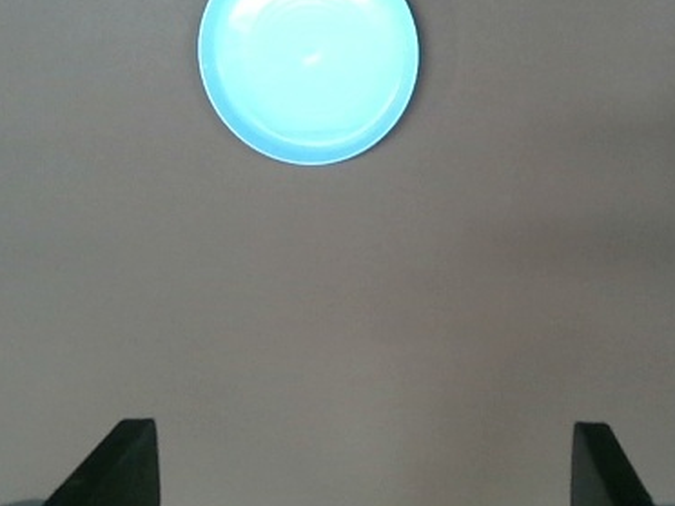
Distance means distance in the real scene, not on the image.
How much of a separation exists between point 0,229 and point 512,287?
18.77 inches

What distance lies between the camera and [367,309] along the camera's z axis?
655mm

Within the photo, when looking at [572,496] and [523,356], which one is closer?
[572,496]

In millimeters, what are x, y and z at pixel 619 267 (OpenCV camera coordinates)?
(251, 13, 607)

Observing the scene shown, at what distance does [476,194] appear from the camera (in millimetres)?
608

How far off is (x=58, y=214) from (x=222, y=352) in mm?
197

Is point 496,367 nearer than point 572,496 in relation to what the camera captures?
No

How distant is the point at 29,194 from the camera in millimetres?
672

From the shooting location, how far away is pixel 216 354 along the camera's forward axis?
692 millimetres

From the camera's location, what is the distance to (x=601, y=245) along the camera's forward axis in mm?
604

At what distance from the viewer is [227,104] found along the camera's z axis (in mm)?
608

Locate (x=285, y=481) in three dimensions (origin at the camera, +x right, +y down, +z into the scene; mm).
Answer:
(-49, 224, 722)

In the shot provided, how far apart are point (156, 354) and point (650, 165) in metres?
0.49

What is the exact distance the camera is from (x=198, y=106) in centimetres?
62.3

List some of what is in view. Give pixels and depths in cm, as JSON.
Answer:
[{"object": "empty light-blue plate", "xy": [311, 51], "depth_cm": 58.7}]

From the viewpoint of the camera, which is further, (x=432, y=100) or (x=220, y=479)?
(x=220, y=479)

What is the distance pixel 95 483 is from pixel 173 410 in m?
0.61

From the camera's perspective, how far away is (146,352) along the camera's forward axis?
702 mm
